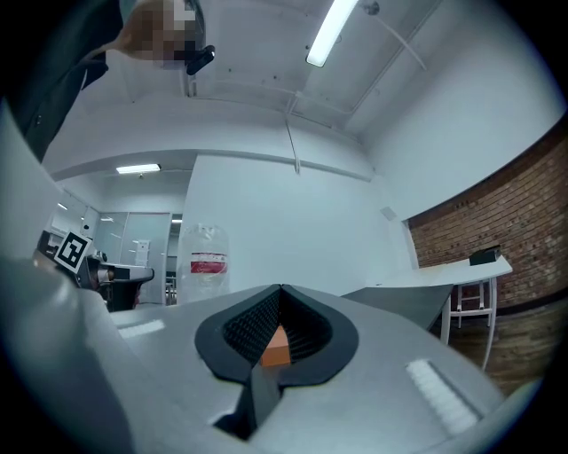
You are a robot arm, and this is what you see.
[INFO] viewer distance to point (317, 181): 136.6 cm
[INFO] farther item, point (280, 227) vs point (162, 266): point (162, 266)
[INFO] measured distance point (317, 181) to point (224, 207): 94.7 cm
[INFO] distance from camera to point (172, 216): 257.6 cm
